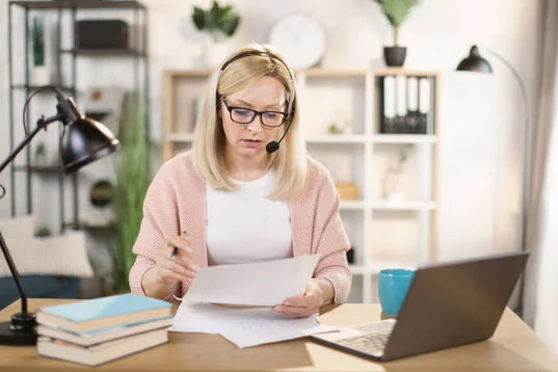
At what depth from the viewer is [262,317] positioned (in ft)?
4.71

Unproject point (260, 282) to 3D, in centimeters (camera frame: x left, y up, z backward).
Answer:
(4, -19, -134)

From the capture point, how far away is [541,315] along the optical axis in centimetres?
363

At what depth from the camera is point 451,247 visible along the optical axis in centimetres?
433

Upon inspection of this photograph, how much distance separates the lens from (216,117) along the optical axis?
6.05ft

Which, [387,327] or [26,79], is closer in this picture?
[387,327]

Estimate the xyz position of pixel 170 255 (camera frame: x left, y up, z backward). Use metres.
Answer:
(0.22, -0.14, -1.38)

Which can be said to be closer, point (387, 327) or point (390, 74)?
point (387, 327)

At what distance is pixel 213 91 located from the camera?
179 centimetres

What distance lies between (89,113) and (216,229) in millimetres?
2735

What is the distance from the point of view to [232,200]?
72.8 inches

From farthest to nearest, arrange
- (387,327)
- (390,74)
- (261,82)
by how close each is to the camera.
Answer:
(390,74), (261,82), (387,327)

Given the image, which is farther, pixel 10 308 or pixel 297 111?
pixel 297 111

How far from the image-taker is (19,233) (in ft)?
12.8

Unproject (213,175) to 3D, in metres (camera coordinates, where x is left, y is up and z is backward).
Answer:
(0.18, 0.03, -1.82)

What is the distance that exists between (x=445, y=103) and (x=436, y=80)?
1.08 ft

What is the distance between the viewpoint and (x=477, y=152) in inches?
169

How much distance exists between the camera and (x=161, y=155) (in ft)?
14.3

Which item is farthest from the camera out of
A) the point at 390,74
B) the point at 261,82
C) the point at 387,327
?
the point at 390,74

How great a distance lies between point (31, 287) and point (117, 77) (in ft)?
4.93

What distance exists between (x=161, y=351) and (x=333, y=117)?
3254 millimetres

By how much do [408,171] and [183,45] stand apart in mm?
1655

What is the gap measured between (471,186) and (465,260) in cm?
330
